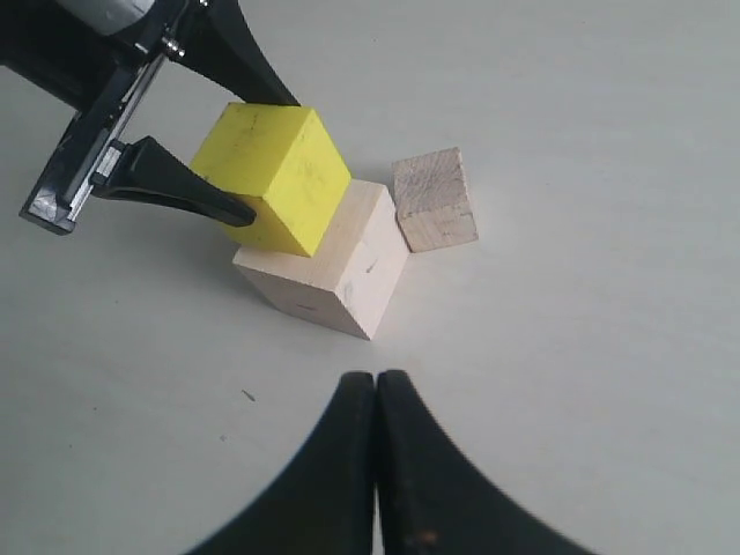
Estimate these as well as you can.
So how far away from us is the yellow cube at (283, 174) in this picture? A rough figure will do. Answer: about 29 cm
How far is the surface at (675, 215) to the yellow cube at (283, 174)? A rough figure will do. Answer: about 26 cm
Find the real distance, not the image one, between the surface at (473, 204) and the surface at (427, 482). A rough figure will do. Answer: about 38 cm
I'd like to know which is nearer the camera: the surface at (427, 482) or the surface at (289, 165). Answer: the surface at (427, 482)
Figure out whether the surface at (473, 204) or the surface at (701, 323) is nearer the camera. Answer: the surface at (701, 323)
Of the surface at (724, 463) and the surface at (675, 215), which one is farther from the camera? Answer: the surface at (675, 215)
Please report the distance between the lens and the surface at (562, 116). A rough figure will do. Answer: about 45 cm
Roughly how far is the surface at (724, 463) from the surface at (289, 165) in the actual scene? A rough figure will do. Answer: about 28 cm
